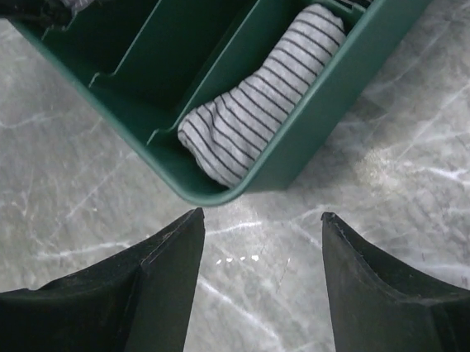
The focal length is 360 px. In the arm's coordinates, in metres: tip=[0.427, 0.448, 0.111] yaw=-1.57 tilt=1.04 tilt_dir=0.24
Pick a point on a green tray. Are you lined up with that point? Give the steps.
Green tray: at (158, 49)
Spot straight below the gripper: (321, 217)
Error right in the picture ≈ -0.094 m
Error up in the picture ≈ 0.110 m
Picture right, in the arm's axes = (cos(yaw), sin(yaw)) = (cos(-1.57), sin(-1.57)) = (0.001, -1.000)
Picture up, in the arm's axes = (-sin(yaw), cos(yaw)) = (1.000, 0.001)
Move = error right × picture right + error up × picture up = -0.094 × (0.001, -1.000) + 0.110 × (1.000, 0.001) = (0.110, 0.094) m
Goal = tip + move = (0.427, 0.448) + (0.110, 0.094) = (0.537, 0.542) m
Length of the move = √(0.110² + 0.094²) = 0.145 m
Lined up (within 0.02 m)? 0.145 ≥ 0.02, so no
